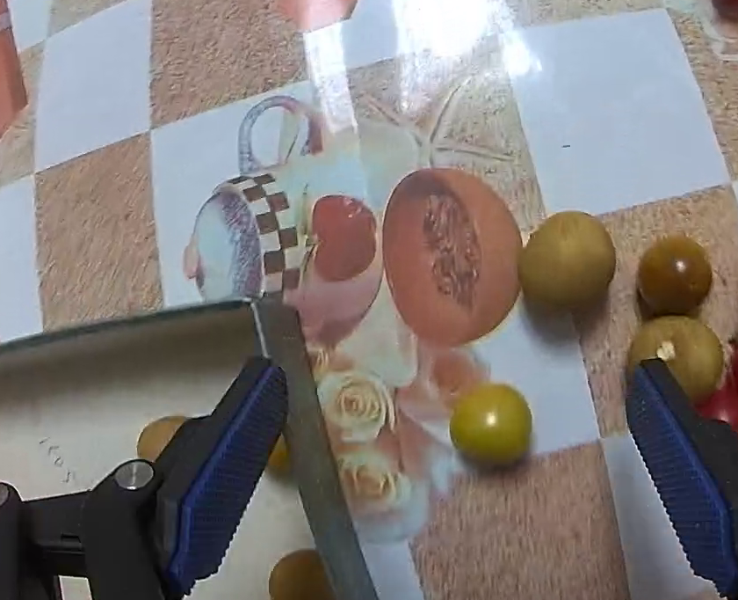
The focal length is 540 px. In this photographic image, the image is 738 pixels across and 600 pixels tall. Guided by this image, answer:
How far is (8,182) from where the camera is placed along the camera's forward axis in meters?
0.194

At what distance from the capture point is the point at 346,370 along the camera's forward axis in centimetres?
16.3

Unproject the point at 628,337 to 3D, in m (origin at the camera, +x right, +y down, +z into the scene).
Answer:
(0.075, 0.013, 0.147)

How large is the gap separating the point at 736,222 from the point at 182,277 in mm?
181

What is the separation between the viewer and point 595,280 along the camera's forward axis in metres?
0.131

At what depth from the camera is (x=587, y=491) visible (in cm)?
14.7

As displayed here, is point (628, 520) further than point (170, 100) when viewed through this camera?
No

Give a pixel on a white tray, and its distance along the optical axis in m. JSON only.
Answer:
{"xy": [12, 413], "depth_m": 0.179}

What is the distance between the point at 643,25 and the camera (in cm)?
14.8

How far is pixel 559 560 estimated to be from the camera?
0.147 meters

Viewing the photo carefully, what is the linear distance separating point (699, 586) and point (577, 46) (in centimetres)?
18.6

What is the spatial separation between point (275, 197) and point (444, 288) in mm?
61

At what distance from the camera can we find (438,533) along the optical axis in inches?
6.11

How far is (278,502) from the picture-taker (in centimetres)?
16.1

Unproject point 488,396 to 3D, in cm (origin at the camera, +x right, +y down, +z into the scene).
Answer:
(3.1, 2.6, 14.0)

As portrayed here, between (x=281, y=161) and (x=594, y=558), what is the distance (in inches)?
6.30

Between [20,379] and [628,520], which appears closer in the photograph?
[628,520]

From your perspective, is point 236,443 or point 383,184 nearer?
point 236,443
